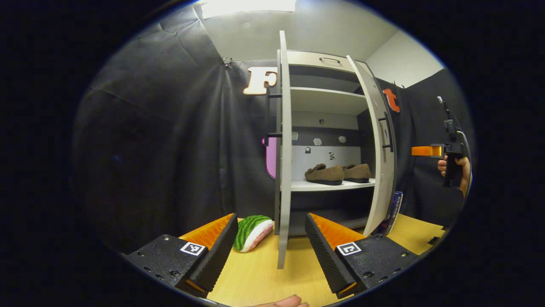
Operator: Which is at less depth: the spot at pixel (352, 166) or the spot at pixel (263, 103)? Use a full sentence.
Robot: Measured from the camera, the closer of the spot at pixel (352, 166) and the spot at pixel (263, 103) is the spot at pixel (352, 166).
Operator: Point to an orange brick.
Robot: The camera can't see the orange brick from here.
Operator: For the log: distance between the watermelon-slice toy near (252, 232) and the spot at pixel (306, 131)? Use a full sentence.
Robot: In the real scene, the watermelon-slice toy near (252, 232) and the spot at pixel (306, 131) are separated by 64.8 cm, point to point.
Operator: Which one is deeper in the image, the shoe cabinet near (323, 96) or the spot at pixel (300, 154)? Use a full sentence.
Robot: Between the spot at pixel (300, 154) and the shoe cabinet near (323, 96), the more distant from the lens is the spot at pixel (300, 154).
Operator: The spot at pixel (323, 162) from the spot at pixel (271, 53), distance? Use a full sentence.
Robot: The distance from the spot at pixel (323, 162) to the spot at pixel (271, 53) is 106.4 cm.
